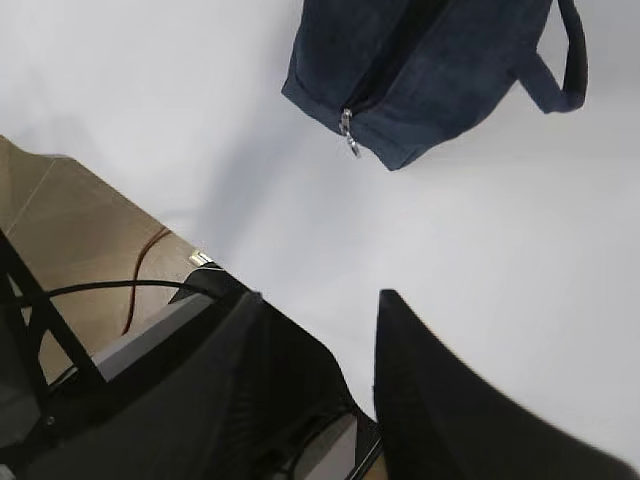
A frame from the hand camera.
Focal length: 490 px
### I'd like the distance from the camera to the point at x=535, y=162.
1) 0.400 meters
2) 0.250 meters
1)

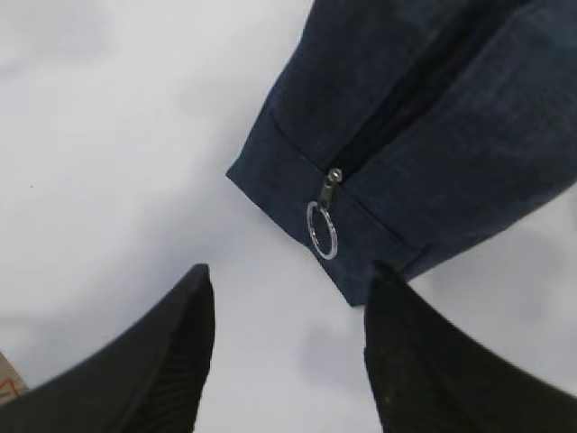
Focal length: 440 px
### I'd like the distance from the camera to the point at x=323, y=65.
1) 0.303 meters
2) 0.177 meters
2)

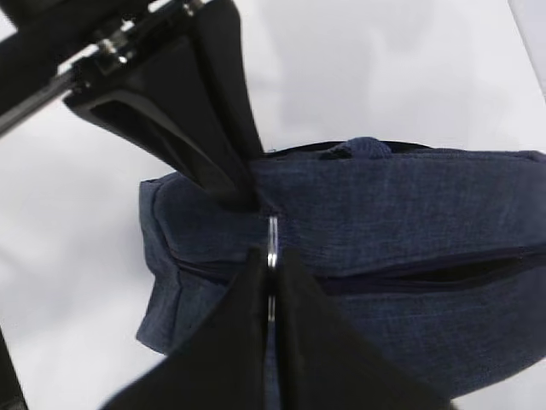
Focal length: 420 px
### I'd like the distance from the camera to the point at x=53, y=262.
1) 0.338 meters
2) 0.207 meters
1)

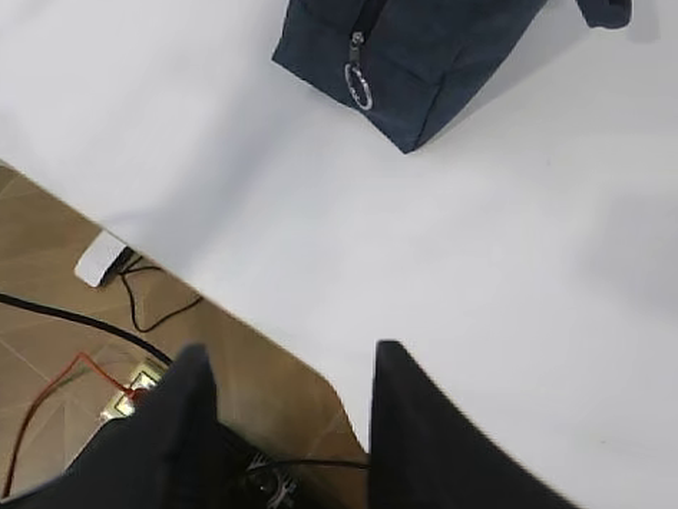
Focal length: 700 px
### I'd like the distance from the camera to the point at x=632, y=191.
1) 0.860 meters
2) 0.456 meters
2)

